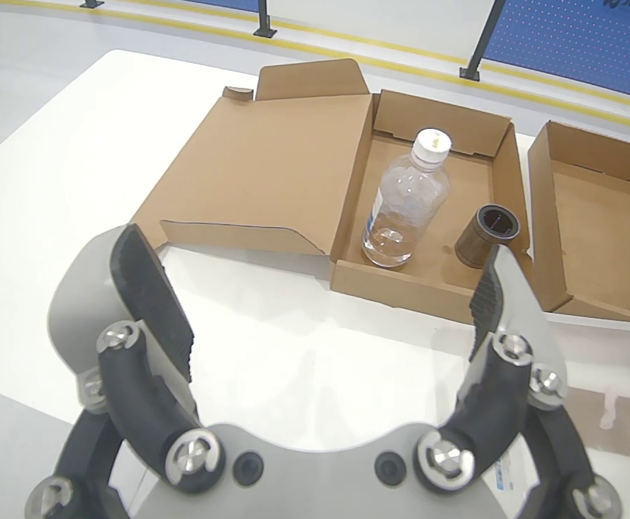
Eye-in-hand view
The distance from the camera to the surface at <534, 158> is 20.0 in.
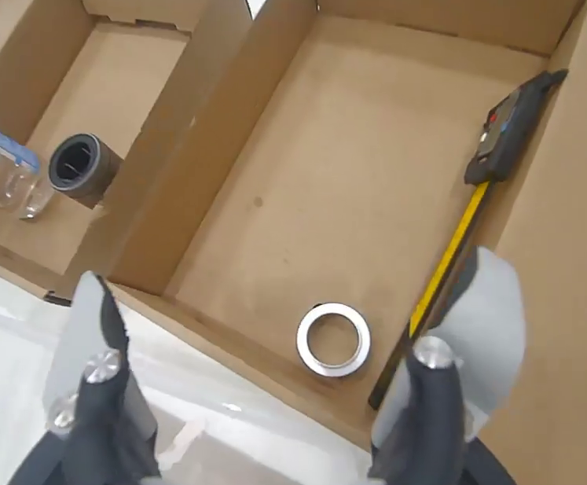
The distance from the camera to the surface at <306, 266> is 11.3 in.
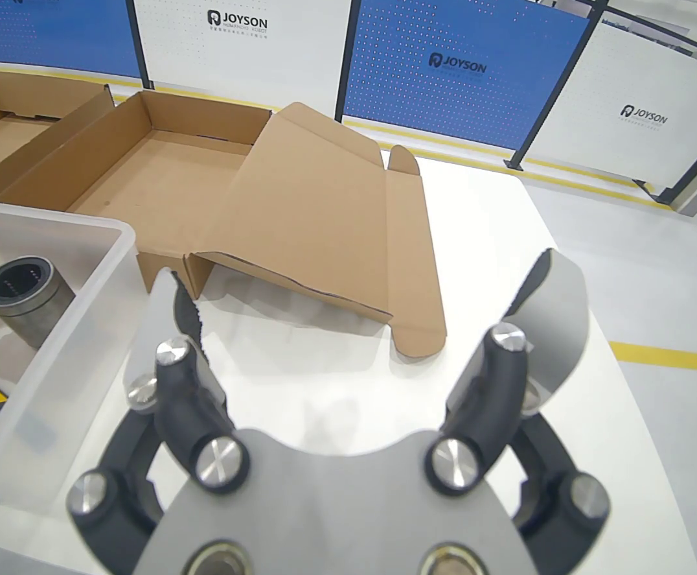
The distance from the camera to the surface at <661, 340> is 55.7 in.
